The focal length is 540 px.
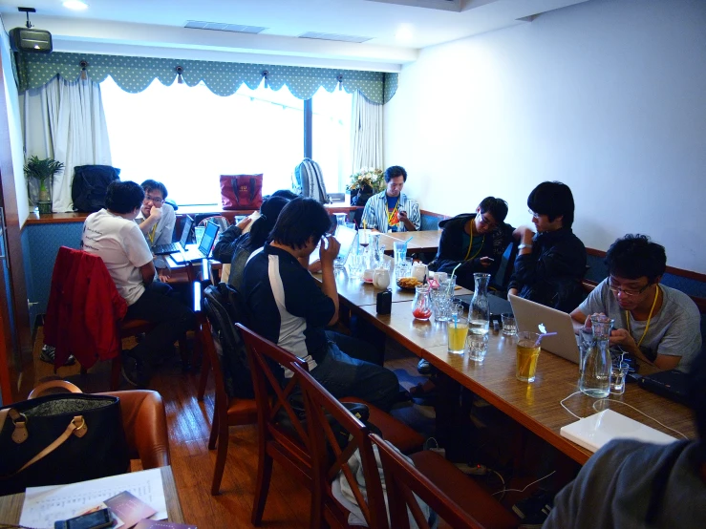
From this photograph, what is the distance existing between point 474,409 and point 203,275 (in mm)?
1940

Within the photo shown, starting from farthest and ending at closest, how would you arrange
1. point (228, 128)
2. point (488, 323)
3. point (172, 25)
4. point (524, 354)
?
1. point (228, 128)
2. point (172, 25)
3. point (488, 323)
4. point (524, 354)

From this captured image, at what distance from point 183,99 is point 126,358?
3.39 meters

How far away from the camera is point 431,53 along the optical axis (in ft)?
17.6

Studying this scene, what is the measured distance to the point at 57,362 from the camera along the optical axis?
307cm

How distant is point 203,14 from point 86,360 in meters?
2.76

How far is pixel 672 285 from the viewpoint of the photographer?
3262 mm

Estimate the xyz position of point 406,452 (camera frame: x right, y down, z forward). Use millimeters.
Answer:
(179, 627, 1804)

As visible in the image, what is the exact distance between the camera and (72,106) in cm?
499

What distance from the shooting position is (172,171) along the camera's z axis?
18.8ft

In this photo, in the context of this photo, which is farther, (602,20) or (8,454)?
(602,20)

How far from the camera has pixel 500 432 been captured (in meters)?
2.80

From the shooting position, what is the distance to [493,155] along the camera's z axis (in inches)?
183

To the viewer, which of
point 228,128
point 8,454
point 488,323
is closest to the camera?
point 8,454

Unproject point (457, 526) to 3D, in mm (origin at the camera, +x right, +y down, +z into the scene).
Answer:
(170, 427, 881)

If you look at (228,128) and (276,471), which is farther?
(228,128)

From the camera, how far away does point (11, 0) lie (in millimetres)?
3623

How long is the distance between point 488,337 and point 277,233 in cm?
95

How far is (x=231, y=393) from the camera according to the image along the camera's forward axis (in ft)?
7.15

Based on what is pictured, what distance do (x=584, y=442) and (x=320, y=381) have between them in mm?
1079

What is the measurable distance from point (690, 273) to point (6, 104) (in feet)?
13.6

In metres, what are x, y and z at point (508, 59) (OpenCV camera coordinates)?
(1.27, -1.67, 4.39)
